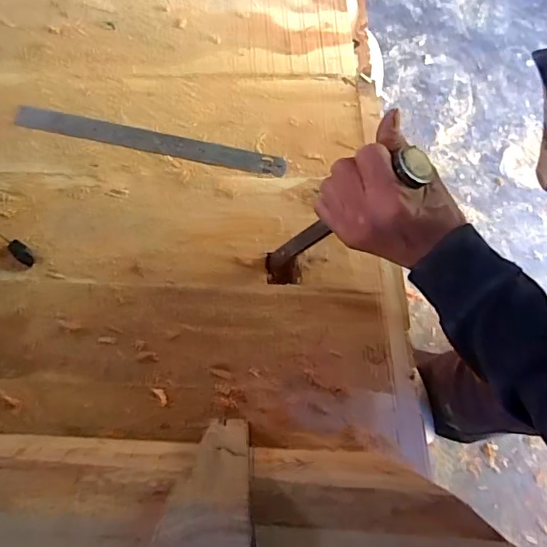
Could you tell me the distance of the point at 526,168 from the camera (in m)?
1.381

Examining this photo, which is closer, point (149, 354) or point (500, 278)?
point (500, 278)

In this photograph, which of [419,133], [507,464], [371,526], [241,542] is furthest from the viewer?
[419,133]

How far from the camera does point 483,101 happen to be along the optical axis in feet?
4.715

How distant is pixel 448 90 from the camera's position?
145.2 centimetres

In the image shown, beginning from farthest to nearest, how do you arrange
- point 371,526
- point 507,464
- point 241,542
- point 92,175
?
point 507,464
point 92,175
point 371,526
point 241,542

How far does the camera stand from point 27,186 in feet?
1.866

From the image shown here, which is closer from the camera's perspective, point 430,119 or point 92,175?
point 92,175

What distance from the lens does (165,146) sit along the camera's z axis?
59.3 centimetres

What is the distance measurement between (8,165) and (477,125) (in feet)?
4.073

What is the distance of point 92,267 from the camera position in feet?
1.818

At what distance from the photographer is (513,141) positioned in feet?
4.599

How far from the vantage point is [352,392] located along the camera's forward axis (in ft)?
1.823

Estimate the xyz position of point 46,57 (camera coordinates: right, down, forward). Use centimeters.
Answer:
(-29.3, -27.8, 60.9)

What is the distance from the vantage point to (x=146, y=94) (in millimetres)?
611

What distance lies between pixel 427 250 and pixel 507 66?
4.288 ft

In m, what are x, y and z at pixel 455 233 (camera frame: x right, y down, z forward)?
(0.146, -0.035, 0.431)

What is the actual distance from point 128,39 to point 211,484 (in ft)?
1.772

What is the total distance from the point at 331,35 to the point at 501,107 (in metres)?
0.950

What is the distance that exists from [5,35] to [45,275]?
1.099 ft

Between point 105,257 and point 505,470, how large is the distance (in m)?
1.029

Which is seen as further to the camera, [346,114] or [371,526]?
[346,114]

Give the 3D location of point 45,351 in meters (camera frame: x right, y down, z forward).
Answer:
(-0.238, 0.079, 0.530)
